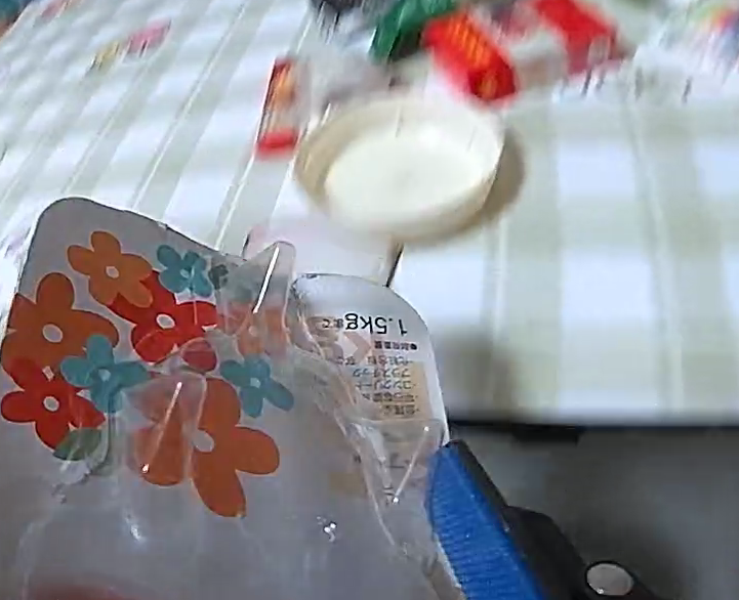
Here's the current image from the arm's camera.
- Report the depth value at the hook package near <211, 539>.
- The hook package near <211, 539> lies at roughly 9.7 centimeters from the camera.
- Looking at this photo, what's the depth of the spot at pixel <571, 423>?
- From where the picture was taken, the spot at pixel <571, 423> is about 20.2 centimeters away.
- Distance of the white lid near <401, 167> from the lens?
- Relative to the camera, the white lid near <401, 167> sits at a depth of 29.0 centimeters.
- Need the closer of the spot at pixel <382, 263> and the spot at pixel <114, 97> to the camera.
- For the spot at pixel <382, 263> versus the spot at pixel <114, 97>, closer to the camera is the spot at pixel <382, 263>.
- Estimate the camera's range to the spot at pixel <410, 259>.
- The spot at pixel <410, 259> appears at a camera distance of 25.7 centimeters.
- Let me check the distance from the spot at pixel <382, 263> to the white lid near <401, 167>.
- The direct distance between the spot at pixel <382, 263> and the white lid near <401, 167> works out to 5.7 centimeters.
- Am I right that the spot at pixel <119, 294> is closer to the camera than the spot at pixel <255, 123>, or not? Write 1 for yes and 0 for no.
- 1
